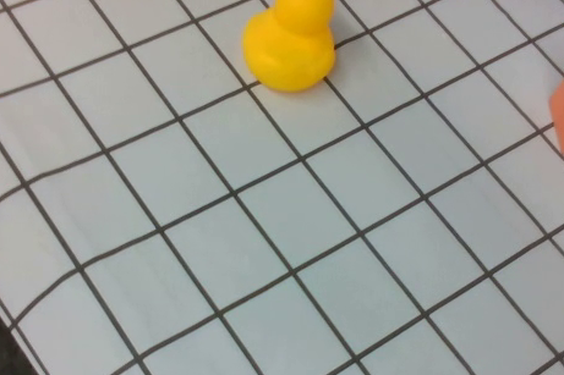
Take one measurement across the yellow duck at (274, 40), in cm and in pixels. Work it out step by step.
Actual size ≈ 4.5 cm
Opposite edges: (242, 40), (333, 40)
Apparent size = 333 - 242 = 91 px
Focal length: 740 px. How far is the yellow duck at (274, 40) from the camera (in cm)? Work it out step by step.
Depth = focal length × actual size / apparent size = 740 × 4.5 / 91 = 36.6 cm
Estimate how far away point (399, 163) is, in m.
0.365
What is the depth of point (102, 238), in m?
0.327
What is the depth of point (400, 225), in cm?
35.0
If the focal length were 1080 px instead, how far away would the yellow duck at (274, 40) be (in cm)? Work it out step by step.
Depth = focal length × actual size / apparent size = 1080 × 4.5 / 91 = 53.4 cm
